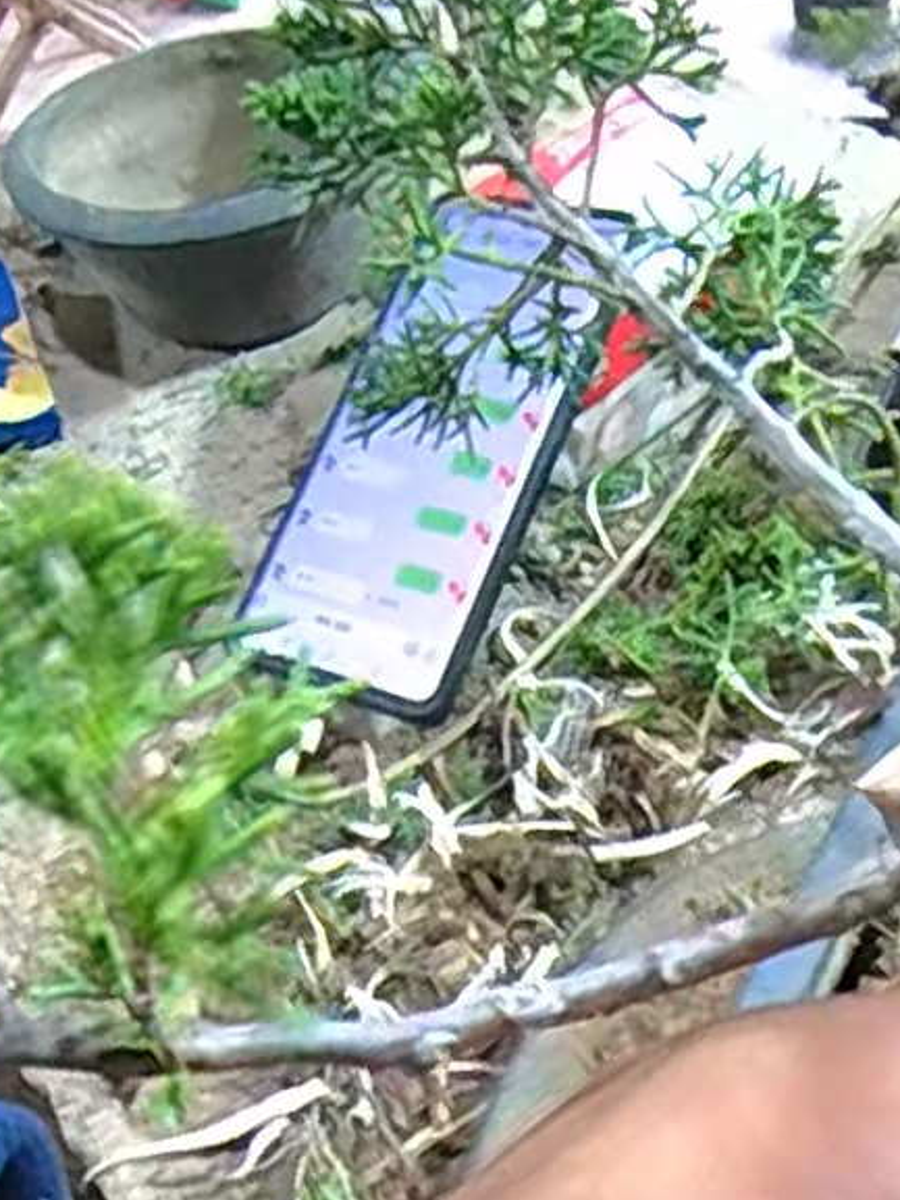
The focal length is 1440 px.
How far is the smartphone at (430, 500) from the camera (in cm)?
42.5
